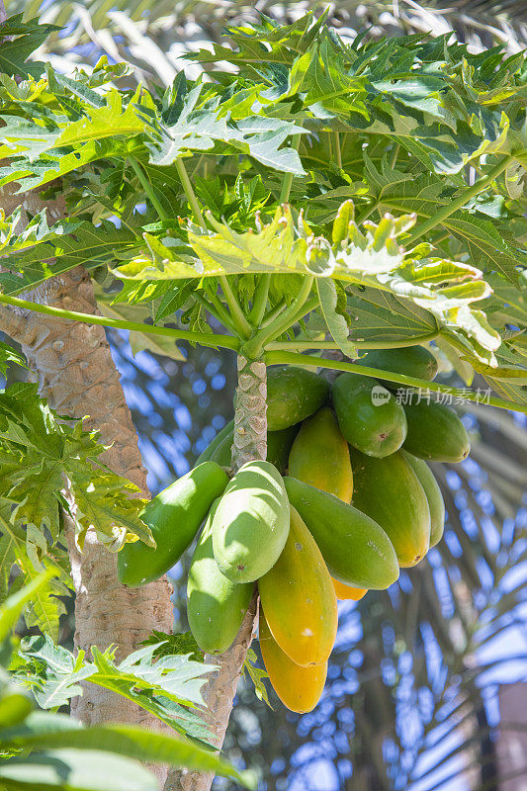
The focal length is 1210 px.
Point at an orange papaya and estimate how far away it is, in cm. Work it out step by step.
Location: (300, 599)
Edge pixels: (292, 506), (306, 666)
Apparent size = sqrt((306 - 292)^2 + (666 - 506)^2) = 161 px
True size ≈ 21.8 cm
Depth = focal length * true size / apparent size = 1210 * 21.8 / 161 = 163.8 cm
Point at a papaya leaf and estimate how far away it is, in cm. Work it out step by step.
Location: (124, 679)
Edge pixels: (21, 658), (201, 697)
Apparent size = sqrt((201 - 21)^2 + (697 - 658)^2) = 184 px
True size ≈ 23.1 cm
Depth = focal length * true size / apparent size = 1210 * 23.1 / 184 = 151.9 cm
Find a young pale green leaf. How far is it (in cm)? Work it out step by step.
Location: (275, 250)
Edge pixels: (115, 271), (396, 244)
Apparent size = sqrt((396 - 115)^2 + (271 - 244)^2) = 282 px
True size ≈ 35.7 cm
Depth = focal length * true size / apparent size = 1210 * 35.7 / 282 = 153.2 cm
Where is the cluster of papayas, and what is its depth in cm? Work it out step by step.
Location: (305, 515)
Edge pixels: (195, 637), (435, 367)
Apparent size = sqrt((435 - 195)^2 + (637 - 367)^2) = 361 px
True size ≈ 52.3 cm
Depth = focal length * true size / apparent size = 1210 * 52.3 / 361 = 175.3 cm
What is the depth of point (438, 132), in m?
1.720
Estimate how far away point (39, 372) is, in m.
2.181
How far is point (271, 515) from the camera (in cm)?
157.6
